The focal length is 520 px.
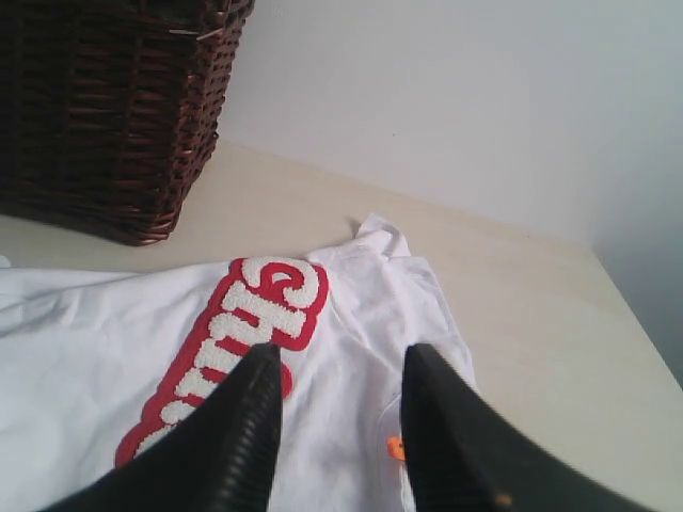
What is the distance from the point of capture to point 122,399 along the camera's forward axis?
0.34 m

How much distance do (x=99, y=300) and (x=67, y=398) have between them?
89 mm

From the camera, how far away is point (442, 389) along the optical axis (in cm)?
9.3

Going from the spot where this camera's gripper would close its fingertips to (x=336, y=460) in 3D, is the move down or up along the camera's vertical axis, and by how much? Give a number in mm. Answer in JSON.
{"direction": "down", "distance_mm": 121}

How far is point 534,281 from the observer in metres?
0.65

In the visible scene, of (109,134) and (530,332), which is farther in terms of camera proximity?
(530,332)

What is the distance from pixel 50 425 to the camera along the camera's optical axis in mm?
312

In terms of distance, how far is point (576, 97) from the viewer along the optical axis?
0.64 meters

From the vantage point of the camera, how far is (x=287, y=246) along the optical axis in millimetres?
548

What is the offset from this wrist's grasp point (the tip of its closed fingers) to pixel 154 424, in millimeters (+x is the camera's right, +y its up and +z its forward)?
(-118, -86, 214)

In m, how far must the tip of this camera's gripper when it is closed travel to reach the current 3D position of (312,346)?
0.33

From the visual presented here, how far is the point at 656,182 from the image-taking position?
69.5cm

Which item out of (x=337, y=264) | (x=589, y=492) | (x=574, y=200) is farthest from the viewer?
(x=574, y=200)

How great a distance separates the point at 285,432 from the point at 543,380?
0.874 ft

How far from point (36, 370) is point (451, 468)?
33.5 cm

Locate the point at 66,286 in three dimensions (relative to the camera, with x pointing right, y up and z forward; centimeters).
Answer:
(-21.3, -4.1, 41.4)

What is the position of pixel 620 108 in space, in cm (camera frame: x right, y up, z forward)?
(33.9, 15.2, 64.1)

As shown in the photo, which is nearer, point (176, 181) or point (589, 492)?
point (589, 492)

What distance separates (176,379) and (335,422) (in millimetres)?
118

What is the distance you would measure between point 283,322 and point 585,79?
462mm

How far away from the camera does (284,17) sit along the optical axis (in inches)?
23.99

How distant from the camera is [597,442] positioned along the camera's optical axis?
45.6 centimetres

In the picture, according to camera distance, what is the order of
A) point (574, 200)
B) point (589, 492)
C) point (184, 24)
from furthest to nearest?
point (574, 200), point (184, 24), point (589, 492)

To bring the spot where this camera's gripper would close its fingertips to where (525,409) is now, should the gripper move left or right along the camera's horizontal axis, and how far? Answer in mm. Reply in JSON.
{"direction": "right", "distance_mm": 160}

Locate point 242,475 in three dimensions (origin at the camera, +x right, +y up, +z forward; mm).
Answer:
(-14, -36, 78)
